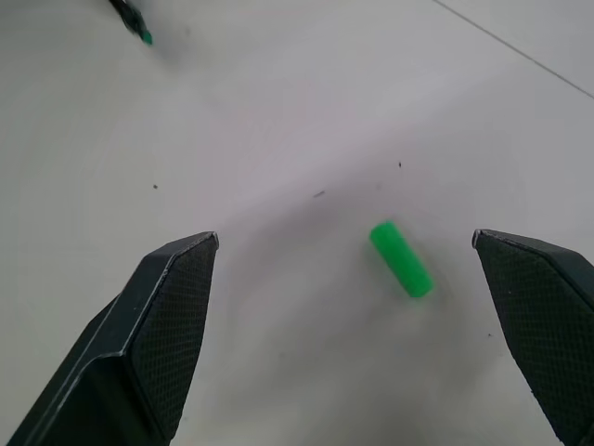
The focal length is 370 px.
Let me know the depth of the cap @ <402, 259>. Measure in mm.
150 mm
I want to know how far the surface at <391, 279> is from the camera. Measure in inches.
6.0 in
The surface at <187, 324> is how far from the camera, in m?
0.077 m
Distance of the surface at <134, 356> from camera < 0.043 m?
No
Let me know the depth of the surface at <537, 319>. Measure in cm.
7.5 cm
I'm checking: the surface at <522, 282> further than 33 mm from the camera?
Yes
